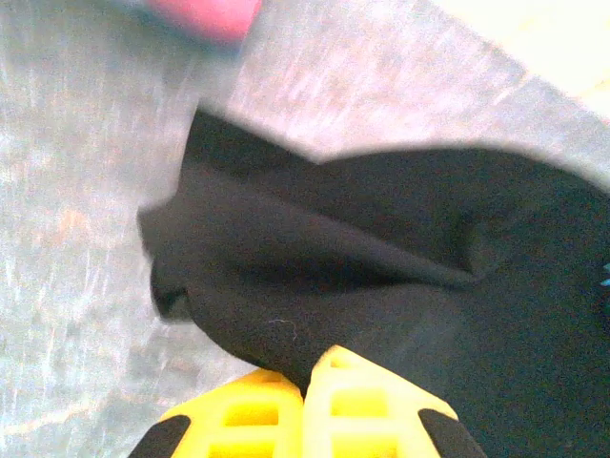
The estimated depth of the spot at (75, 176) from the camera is 28.5 centimeters.
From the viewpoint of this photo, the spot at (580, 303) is 37.4 centimeters away.
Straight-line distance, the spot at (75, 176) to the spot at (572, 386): 46.7 centimeters.
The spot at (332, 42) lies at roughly 39.4 centimeters from the camera.
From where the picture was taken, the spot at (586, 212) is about 39.0 centimeters away.
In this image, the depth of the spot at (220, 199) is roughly 29.1 centimeters.
